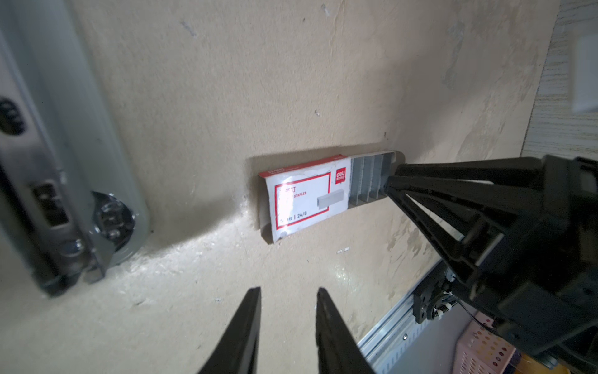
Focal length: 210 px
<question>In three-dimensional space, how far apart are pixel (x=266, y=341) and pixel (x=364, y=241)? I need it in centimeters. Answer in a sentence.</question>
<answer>The distance from pixel (x=266, y=341) to pixel (x=364, y=241) is 11.8 cm.</answer>
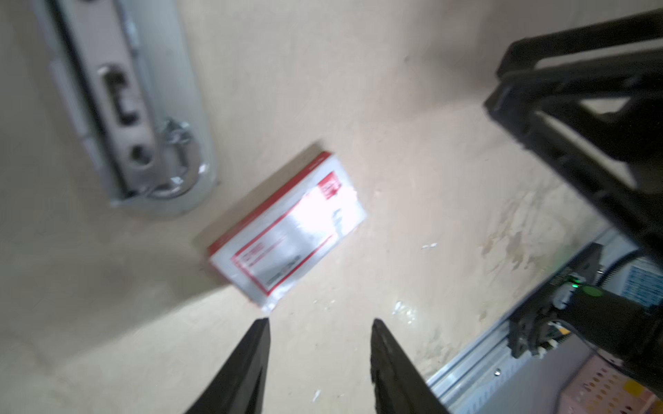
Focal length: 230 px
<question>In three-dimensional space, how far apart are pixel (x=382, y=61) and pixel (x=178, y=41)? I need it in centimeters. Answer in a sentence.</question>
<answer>The distance from pixel (x=382, y=61) to pixel (x=178, y=41) is 9.0 cm.</answer>
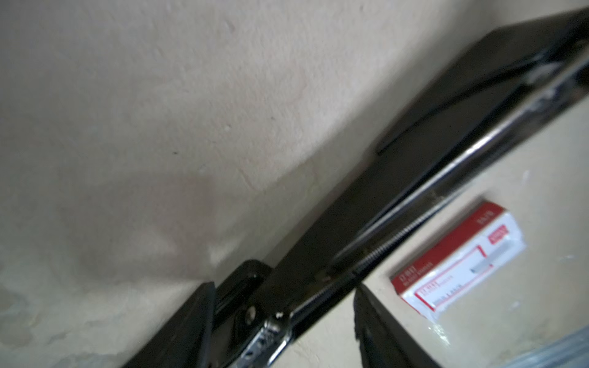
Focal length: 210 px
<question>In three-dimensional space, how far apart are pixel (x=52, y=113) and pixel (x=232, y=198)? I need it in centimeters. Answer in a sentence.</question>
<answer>The distance from pixel (x=52, y=113) to pixel (x=232, y=198) is 6.3 cm.</answer>
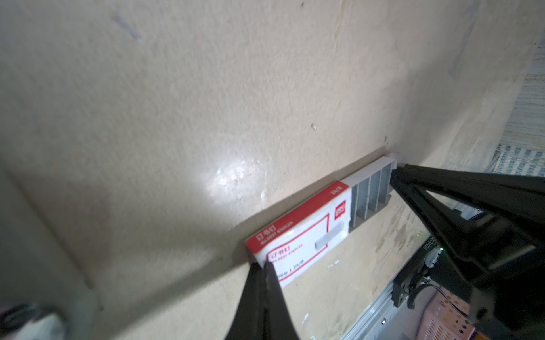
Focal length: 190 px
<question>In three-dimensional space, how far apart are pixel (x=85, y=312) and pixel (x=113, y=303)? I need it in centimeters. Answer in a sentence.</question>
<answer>The distance from pixel (x=85, y=312) to pixel (x=113, y=303) is 1.1 cm.</answer>
